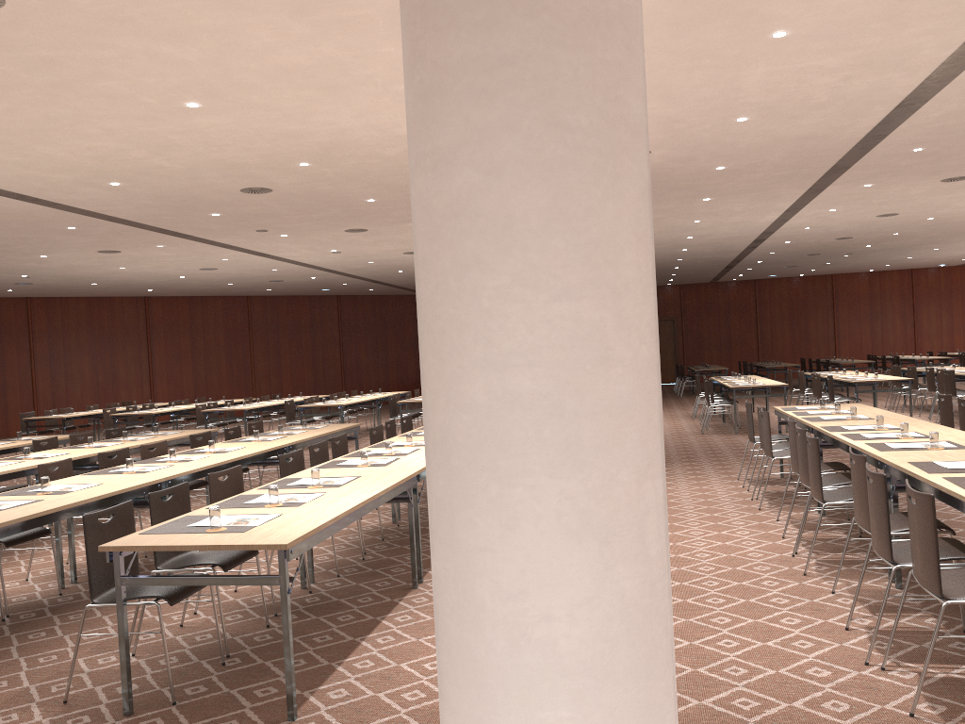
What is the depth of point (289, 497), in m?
5.025
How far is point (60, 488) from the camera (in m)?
6.056
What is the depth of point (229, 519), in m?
4.395
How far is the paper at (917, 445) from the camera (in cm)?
584.0
